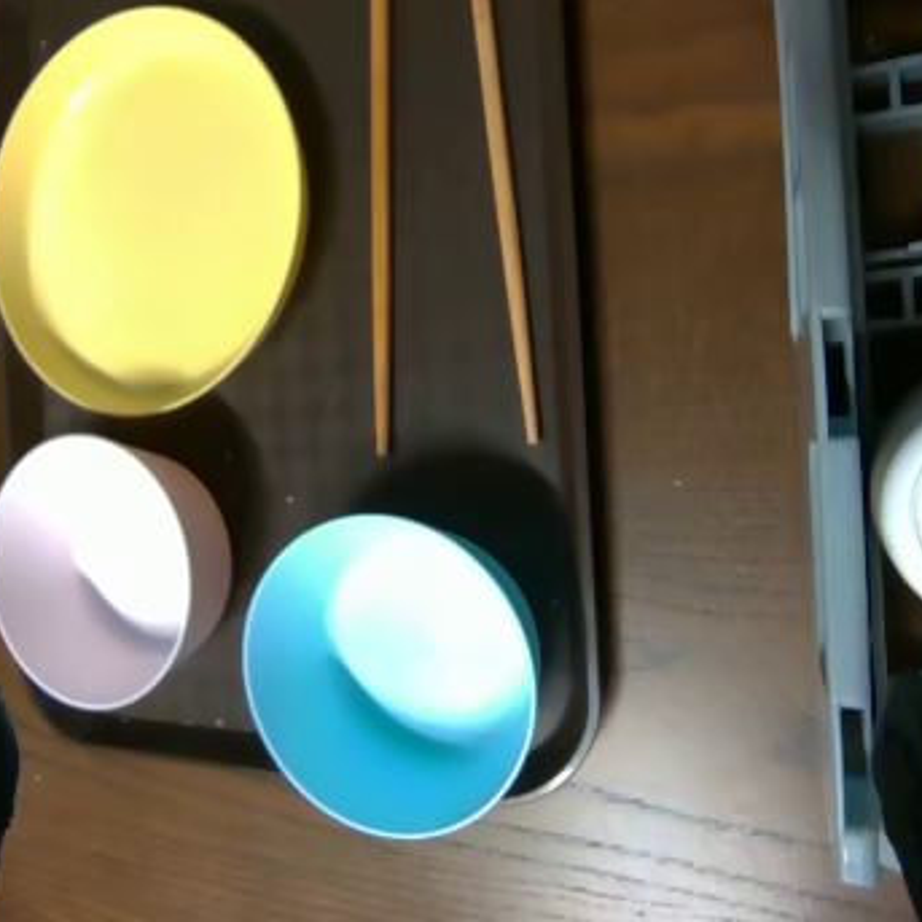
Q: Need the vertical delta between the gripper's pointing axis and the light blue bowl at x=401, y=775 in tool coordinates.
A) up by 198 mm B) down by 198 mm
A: B
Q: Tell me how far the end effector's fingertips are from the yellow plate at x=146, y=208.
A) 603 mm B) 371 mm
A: B
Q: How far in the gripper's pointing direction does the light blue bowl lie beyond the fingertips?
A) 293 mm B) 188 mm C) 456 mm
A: B
